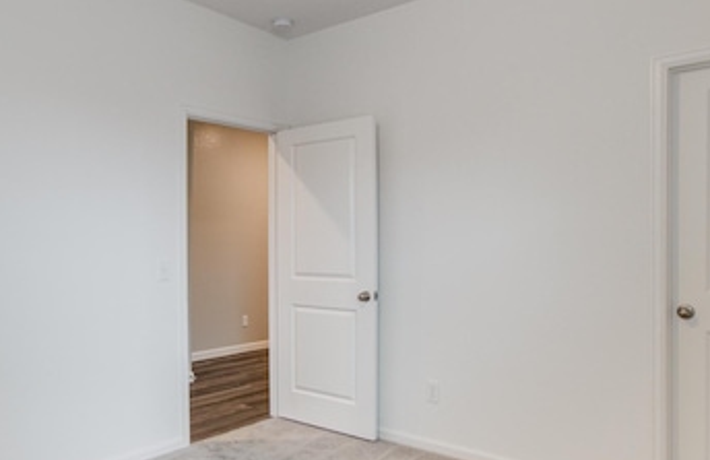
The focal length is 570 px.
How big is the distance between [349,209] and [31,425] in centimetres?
216

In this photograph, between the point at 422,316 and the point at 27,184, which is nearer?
the point at 27,184

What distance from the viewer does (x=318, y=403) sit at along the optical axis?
383cm

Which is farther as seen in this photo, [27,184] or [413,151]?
[413,151]

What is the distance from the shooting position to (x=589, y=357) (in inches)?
116

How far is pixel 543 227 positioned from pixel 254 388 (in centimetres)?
285

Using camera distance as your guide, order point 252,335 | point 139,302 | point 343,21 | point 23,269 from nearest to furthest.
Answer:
point 23,269 → point 139,302 → point 343,21 → point 252,335

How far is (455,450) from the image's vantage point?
3.35m

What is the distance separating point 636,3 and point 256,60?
7.59 feet

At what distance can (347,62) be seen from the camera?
12.7ft

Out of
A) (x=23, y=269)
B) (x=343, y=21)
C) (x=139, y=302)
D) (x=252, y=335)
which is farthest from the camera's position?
(x=252, y=335)

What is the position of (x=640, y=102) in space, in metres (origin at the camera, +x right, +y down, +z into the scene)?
(1.32, -0.59, 2.84)

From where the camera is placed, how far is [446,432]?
11.2 feet

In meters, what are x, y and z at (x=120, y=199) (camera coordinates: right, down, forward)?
(-1.33, -0.17, 3.15)

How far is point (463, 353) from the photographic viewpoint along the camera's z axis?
3348mm

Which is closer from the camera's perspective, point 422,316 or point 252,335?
point 422,316

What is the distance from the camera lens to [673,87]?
9.25ft

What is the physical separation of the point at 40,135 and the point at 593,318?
292 centimetres

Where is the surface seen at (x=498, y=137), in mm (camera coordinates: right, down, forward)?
(771, -504, 3255)

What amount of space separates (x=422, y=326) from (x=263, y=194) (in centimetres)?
365

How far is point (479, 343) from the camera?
329 centimetres

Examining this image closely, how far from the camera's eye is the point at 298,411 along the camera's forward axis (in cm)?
393

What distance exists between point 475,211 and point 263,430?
1.98 metres
